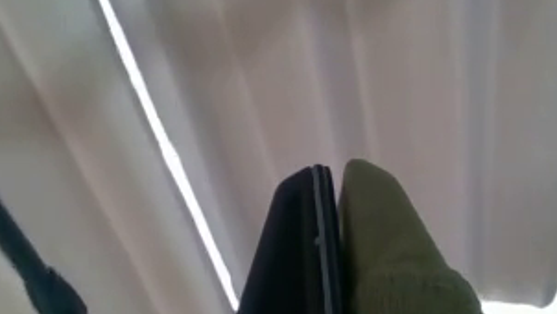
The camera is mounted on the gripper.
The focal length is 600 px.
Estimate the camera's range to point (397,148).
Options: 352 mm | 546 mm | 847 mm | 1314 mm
847 mm
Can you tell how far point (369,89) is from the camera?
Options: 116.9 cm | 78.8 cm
78.8 cm
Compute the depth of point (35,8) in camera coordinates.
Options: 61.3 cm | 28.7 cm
61.3 cm
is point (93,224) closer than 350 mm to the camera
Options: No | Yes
No
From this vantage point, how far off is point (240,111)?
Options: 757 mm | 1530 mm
757 mm
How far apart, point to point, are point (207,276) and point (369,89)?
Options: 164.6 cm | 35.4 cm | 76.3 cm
35.4 cm
